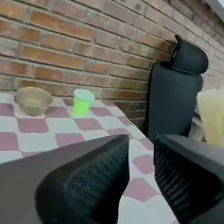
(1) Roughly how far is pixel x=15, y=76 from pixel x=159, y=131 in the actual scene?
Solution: approx. 67.0 cm
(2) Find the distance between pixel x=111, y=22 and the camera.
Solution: approx. 57.5 cm
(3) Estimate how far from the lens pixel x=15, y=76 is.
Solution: approx. 53.4 cm
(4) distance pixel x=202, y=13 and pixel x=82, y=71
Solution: approx. 85.4 cm
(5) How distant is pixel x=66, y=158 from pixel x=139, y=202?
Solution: approx. 36.0 cm
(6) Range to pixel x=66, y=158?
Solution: approx. 8.5 cm
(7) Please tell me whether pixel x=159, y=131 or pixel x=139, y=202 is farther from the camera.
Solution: pixel x=159, y=131
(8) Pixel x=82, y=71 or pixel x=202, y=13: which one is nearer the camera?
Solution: pixel x=82, y=71
